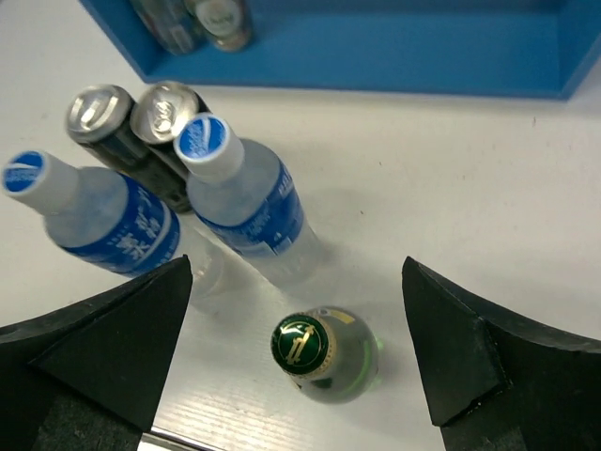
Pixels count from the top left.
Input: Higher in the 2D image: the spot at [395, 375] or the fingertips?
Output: In the 2D image, the fingertips appear higher than the spot at [395, 375].
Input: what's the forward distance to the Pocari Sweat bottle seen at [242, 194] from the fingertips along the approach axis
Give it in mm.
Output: Roughly 64 millimetres.
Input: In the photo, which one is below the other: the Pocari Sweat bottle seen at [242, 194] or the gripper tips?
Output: The gripper tips appear below the Pocari Sweat bottle seen at [242, 194] in the photo.
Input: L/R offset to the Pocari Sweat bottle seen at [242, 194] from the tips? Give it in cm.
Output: About 3.2 centimetres to the left, I think.
